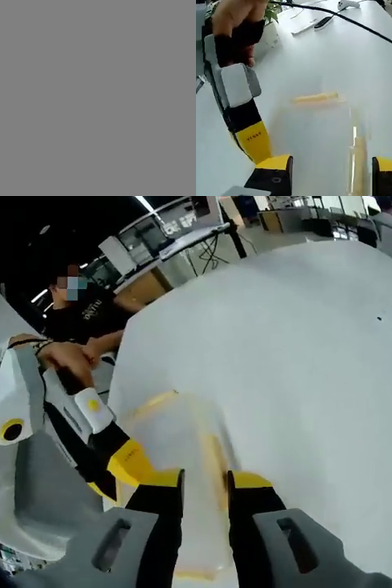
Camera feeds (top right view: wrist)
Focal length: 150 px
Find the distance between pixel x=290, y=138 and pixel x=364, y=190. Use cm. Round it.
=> That's roughly 15 cm.
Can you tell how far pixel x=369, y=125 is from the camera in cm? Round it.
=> It's about 19 cm away.
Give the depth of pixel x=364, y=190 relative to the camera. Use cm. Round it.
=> About 13 cm.
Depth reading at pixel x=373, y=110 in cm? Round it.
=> 20 cm.
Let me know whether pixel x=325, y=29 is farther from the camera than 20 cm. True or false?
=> True.
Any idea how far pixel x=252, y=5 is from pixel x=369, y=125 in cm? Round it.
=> Best guess: 22 cm.
